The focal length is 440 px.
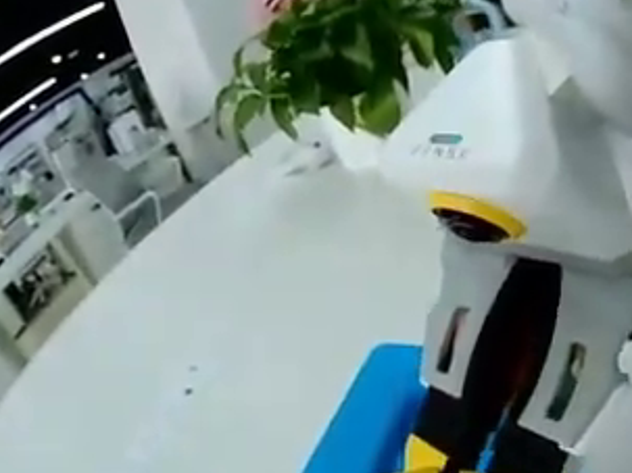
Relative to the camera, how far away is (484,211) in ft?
0.33

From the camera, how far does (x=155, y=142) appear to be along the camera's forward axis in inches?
111.29

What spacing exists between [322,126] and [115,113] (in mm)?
4786

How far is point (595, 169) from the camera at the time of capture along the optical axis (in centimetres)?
9.1

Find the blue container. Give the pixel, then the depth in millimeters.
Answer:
[357, 453], 259 millimeters

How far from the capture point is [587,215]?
9.3cm

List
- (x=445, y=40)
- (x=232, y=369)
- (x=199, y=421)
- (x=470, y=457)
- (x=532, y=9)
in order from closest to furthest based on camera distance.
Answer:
1. (x=532, y=9)
2. (x=470, y=457)
3. (x=199, y=421)
4. (x=232, y=369)
5. (x=445, y=40)

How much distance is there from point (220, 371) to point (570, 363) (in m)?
0.39

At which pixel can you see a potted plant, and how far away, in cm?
(349, 36), 52.9 cm

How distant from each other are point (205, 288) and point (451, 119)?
1.856 feet

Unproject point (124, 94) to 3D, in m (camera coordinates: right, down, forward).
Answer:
(-2.373, -1.619, 4.700)

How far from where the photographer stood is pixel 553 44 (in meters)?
0.09

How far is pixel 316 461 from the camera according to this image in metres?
0.24

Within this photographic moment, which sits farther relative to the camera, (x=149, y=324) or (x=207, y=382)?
(x=149, y=324)

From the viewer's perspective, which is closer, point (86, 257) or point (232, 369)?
point (232, 369)

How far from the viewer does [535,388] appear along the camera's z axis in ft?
0.42

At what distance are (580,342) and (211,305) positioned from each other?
511mm

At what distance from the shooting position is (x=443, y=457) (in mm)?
148

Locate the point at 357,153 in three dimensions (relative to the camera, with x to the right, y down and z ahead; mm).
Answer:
(65, -135, 709)
